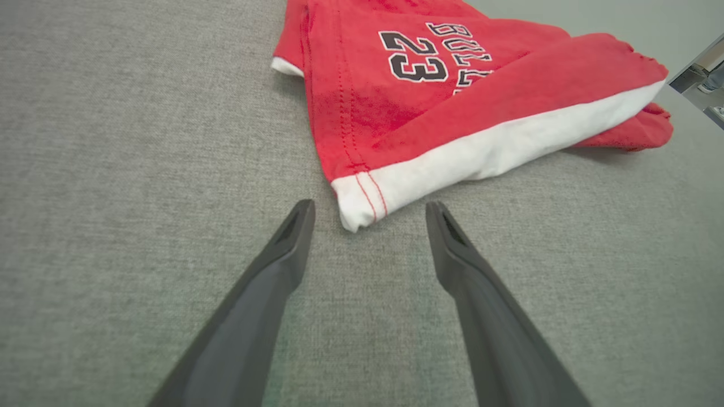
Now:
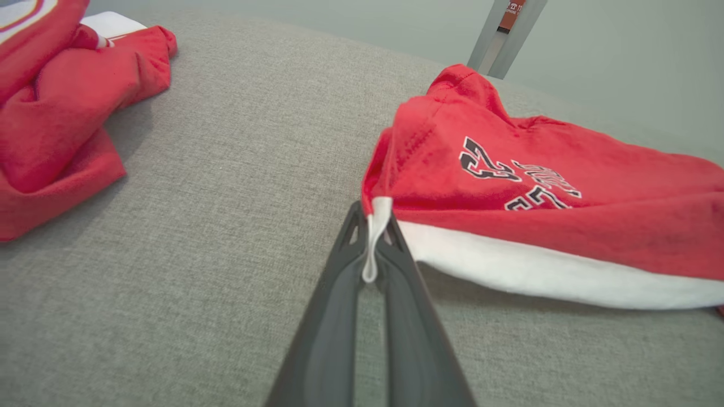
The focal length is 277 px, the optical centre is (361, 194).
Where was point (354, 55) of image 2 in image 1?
out of view
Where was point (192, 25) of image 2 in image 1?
out of view
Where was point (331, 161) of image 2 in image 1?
[158, 45]
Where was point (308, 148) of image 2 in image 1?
[129, 32]
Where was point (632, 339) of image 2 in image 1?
[498, 201]
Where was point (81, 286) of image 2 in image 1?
out of view
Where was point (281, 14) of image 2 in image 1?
out of view
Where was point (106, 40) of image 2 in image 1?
out of view
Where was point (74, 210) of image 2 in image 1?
out of view
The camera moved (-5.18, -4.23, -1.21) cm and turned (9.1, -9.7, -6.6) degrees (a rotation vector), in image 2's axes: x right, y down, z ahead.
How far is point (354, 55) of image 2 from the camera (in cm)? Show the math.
Same point in image 1: out of view, so can't triangulate
Depth ≈ 30.3 cm
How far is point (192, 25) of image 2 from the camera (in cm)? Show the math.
Same point in image 1: out of view, so can't triangulate
Depth ≈ 28.7 cm
